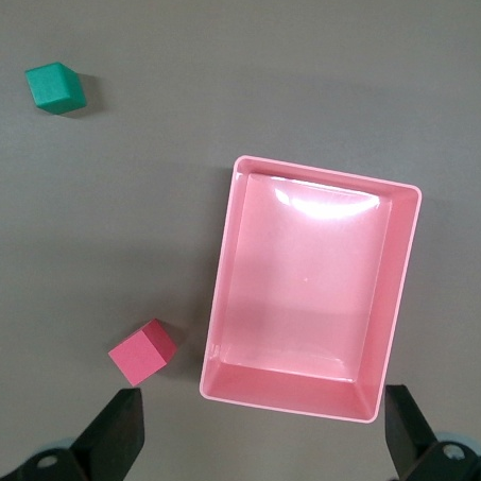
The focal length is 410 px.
### Would you say the green cube @ [56, 88] is narrower than 30 millimeters?
no

### which direction does the green cube @ [56, 88] have to move sideways to be centered in the pic?
right

### Express, in the camera's frame, the shift needed to bring the pink bin @ [315, 250] to the location of the green cube @ [56, 88]: left/right, up/down, forward/back.
left 352 millimeters; up 218 millimeters; back 74 millimeters

